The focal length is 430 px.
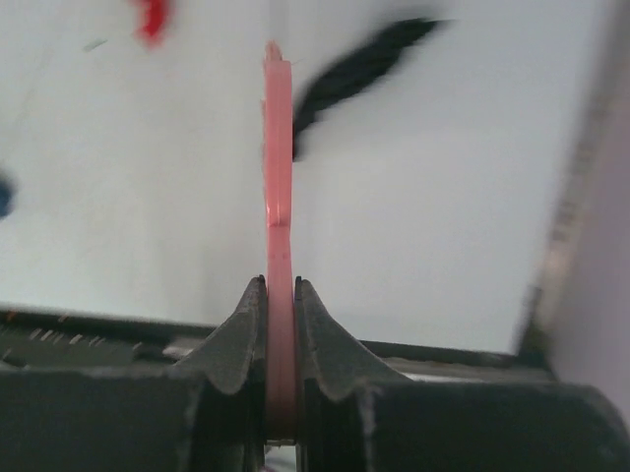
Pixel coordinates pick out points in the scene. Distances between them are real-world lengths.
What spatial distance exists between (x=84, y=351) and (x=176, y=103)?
28.2cm

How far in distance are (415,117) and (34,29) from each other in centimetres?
30.3

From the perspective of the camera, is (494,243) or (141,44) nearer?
(141,44)

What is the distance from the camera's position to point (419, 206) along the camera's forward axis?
354 mm

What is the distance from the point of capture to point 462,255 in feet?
1.210

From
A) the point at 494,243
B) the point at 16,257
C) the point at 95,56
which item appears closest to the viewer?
the point at 95,56

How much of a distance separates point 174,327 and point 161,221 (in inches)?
4.52

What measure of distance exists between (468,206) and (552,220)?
69 millimetres

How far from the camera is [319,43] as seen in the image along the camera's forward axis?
0.310 metres

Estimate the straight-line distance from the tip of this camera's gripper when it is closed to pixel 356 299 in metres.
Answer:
0.251

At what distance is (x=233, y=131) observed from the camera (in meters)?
0.337

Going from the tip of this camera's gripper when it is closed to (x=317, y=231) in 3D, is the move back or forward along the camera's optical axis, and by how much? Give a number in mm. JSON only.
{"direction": "forward", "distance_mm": 218}

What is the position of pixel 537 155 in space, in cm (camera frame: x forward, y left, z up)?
(33.3, -16.9, 6.1)

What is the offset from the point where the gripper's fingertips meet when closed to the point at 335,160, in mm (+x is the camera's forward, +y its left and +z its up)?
(194, -27, 77)

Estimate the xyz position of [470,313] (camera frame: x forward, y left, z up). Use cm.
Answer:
(39.0, -13.9, -6.9)

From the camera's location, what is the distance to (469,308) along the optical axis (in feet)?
1.274

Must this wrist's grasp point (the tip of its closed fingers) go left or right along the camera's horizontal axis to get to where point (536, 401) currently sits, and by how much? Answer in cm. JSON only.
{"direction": "right", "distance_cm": 2.9}

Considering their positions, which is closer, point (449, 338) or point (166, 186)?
point (166, 186)

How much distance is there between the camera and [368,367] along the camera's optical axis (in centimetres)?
7.8

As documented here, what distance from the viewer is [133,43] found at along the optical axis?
12.42 inches

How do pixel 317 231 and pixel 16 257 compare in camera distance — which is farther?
pixel 16 257

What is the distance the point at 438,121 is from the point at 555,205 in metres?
0.118

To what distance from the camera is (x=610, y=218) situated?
338mm

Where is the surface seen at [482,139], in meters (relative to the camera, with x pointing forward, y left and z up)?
(0.331, -0.127, 0.074)

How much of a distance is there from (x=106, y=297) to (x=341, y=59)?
310 millimetres

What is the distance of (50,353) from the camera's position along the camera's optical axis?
43.5 cm

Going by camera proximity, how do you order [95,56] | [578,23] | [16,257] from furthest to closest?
[16,257] → [95,56] → [578,23]
